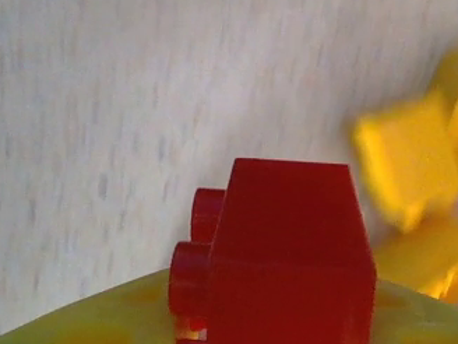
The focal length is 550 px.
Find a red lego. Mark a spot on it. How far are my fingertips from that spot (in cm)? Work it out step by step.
Where the fingertips would meet: at (265, 301), depth: about 9.3 cm
Red lego: at (279, 297), depth: about 6.9 cm
Forward = object depth - fingertip depth = 6.9 - 9.3 = -2.4 cm
Right of the fingertips: about 0.1 cm
Down from the fingertips: about -1.0 cm
Distance = sqrt(forward^2 + right^2 + down^2) = sqrt((-2.4)^2 + 0.1^2 + (-1.0)^2) = 2.6 cm
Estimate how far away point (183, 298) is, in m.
0.074
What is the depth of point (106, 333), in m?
0.070
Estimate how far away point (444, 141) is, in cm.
21.1
